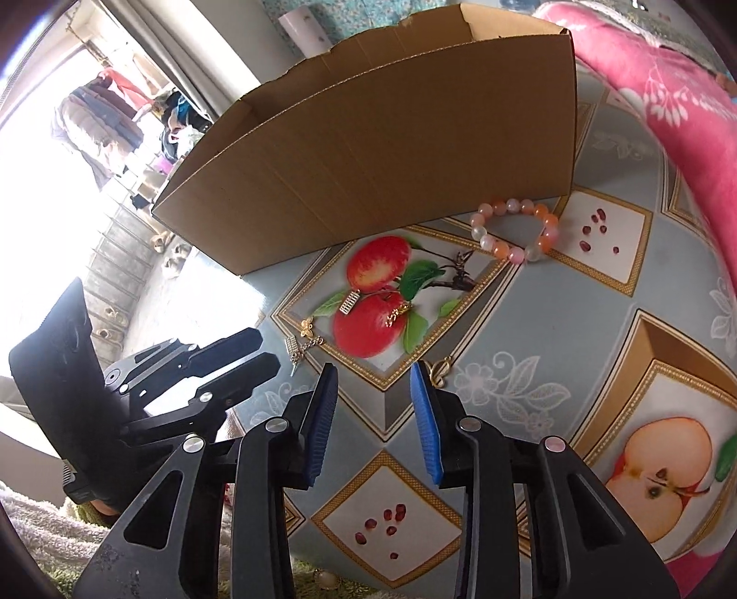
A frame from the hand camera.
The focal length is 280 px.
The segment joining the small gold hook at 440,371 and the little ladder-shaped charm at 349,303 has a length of 75 millimetres.
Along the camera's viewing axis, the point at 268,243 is 207 millimetres out.
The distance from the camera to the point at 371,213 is 178 millimetres.
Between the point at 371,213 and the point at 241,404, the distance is 165 millimetres.
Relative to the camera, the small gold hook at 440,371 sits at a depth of 139 millimetres.
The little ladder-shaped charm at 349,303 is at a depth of 182 millimetres.
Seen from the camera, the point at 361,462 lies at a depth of 133 millimetres.
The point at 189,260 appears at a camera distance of 338 millimetres.
